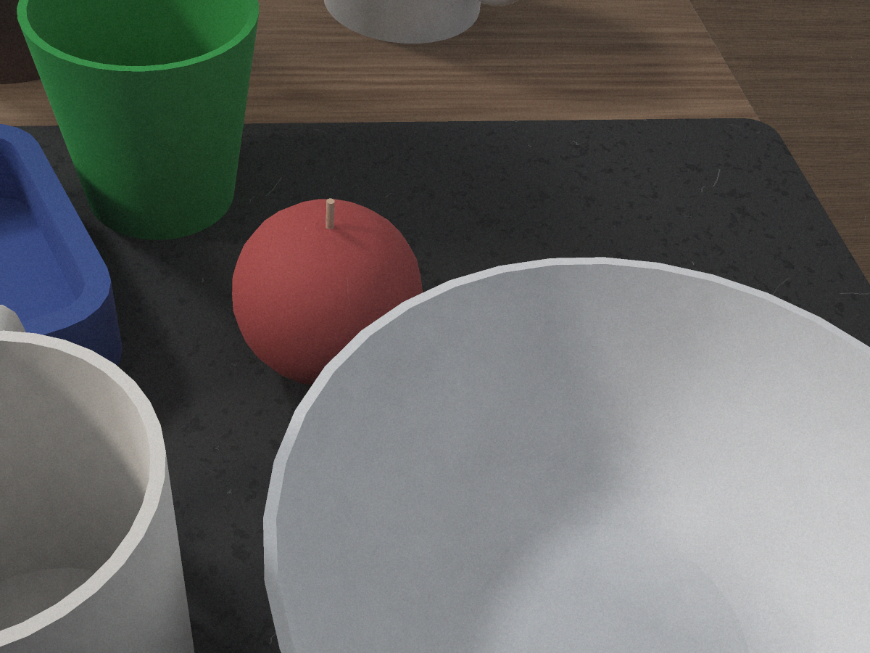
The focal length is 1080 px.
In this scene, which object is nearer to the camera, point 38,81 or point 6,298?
point 6,298

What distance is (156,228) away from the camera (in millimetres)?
399

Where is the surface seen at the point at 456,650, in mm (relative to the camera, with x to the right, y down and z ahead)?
(6, 88, 294)

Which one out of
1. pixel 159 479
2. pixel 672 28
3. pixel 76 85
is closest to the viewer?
pixel 159 479

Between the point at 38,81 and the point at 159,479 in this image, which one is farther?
the point at 38,81

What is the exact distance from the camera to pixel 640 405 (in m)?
0.337

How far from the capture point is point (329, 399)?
283mm

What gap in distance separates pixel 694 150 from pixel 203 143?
0.721ft

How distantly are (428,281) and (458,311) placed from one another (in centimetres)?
8.8

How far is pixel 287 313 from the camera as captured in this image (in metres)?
0.324

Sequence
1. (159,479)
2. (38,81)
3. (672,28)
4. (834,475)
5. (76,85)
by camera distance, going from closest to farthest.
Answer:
1. (159,479)
2. (834,475)
3. (76,85)
4. (38,81)
5. (672,28)

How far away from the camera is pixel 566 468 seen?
1.099ft

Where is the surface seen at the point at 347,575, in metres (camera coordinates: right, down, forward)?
(-0.023, 0.065, 0.282)

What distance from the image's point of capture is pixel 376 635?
28.1 cm

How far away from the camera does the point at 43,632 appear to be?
191 mm

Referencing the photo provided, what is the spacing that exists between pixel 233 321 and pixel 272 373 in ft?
0.092

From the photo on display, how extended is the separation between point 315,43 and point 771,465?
11.69 inches

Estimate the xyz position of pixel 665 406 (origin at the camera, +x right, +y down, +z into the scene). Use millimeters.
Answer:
(72, 25, 336)

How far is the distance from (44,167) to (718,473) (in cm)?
25.0

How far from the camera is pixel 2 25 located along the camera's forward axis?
1.454 feet

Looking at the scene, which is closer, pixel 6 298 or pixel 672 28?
pixel 6 298

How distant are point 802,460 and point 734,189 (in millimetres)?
169

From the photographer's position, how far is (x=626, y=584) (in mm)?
315
